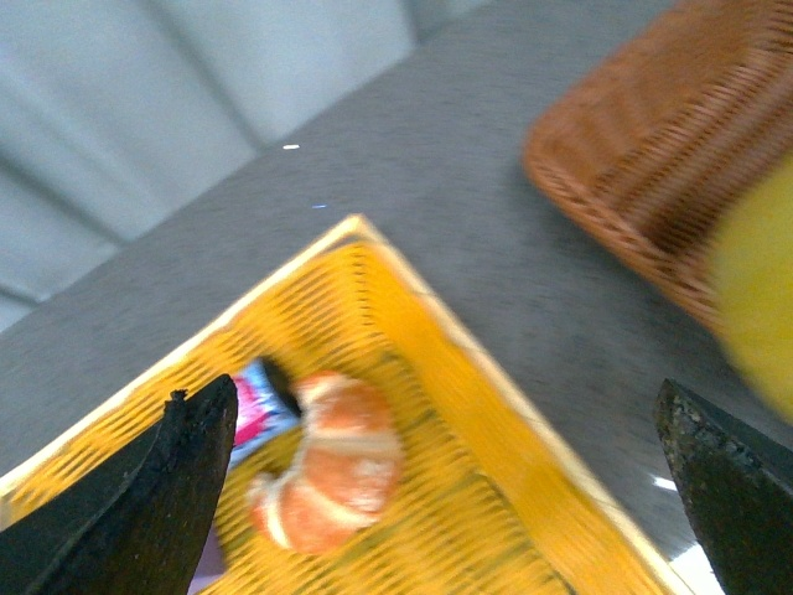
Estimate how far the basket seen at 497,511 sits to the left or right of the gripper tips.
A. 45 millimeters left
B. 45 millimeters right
B
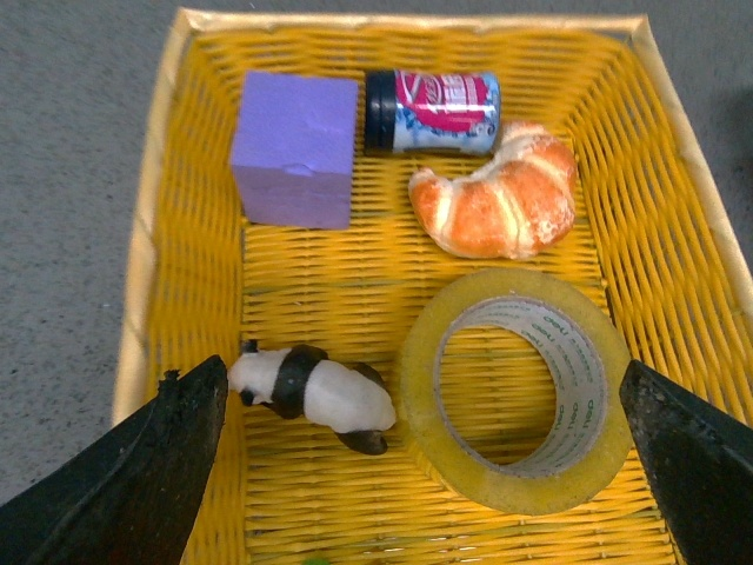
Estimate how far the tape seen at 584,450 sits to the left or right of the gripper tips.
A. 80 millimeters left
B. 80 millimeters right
B
